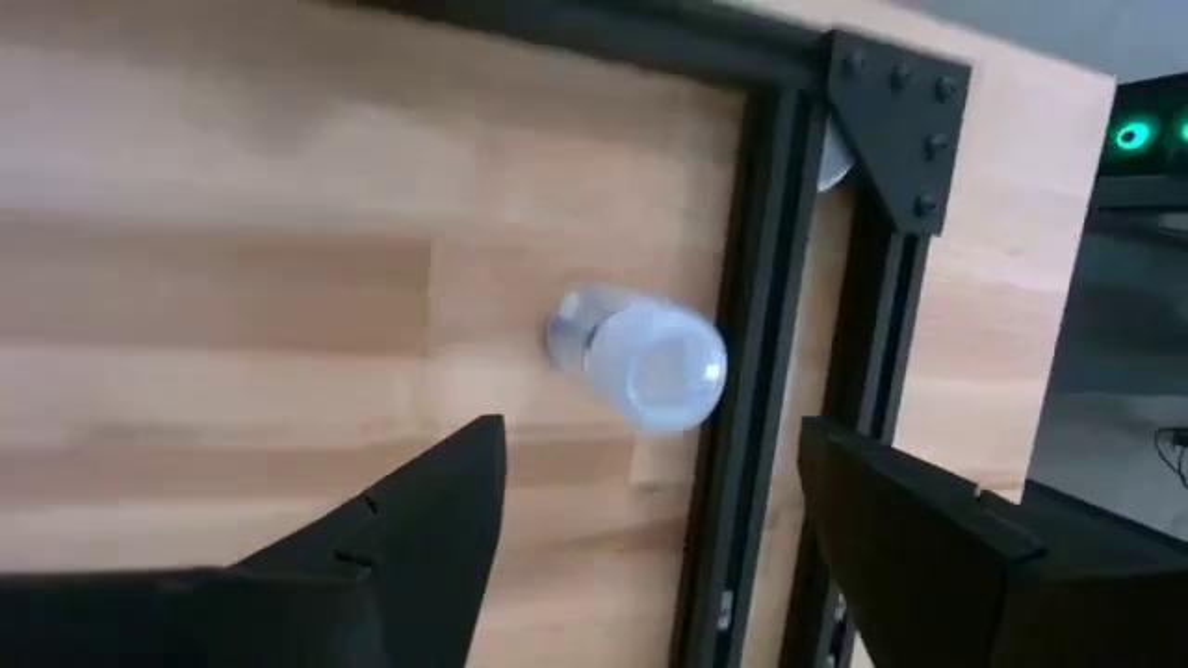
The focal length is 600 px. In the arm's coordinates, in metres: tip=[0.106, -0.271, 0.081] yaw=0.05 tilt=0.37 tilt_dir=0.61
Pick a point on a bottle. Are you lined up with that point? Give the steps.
Bottle: at (633, 344)
Where the gripper would land: (576, 371)
Offset right in the picture ~ 0.010 m
Offset up in the picture ~ 0.011 m
Picture right, in the arm's axes = (cos(yaw), sin(yaw)) = (cos(0.05), sin(0.05)) = (0.999, 0.050)
Picture up, in the arm's axes = (-sin(yaw), cos(yaw)) = (-0.050, 0.999)
Move = offset right * picture right + offset up * picture up = 0.010 * (0.999, 0.050) + 0.011 * (-0.050, 0.999) = (0.009, 0.011) m
New position = tip + move = (0.106, -0.271) + (0.009, 0.011) = (0.115, -0.260) m
Distance to move = sqrt(0.009**2 + 0.011**2) = 0.014 m
Lined up (within 0.02 m)? 0.014 < 0.02, so yes
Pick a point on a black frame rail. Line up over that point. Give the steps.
Black frame rail: at (813, 75)
Where the gripper would land: (576, 371)
Offset right in the picture ~ 0.082 m
Offset up in the picture ~ 0.087 m
Picture right, in the arm's axes = (cos(yaw), sin(yaw)) = (cos(0.05), sin(0.05)) = (0.999, 0.050)
Picture up, in the arm's axes = (-sin(yaw), cos(yaw)) = (-0.050, 0.999)
Move = offset right * picture right + offset up * picture up = 0.082 * (0.999, 0.050) + 0.087 * (-0.050, 0.999) = (0.078, 0.091) m
New position = tip + move = (0.106, -0.271) + (0.078, 0.091) = (0.184, -0.180) m
Distance to move = sqrt(0.078**2 + 0.091**2) = 0.120 m
Lined up before the move (within 0.02 m)? 0.120 >= 0.02, so no
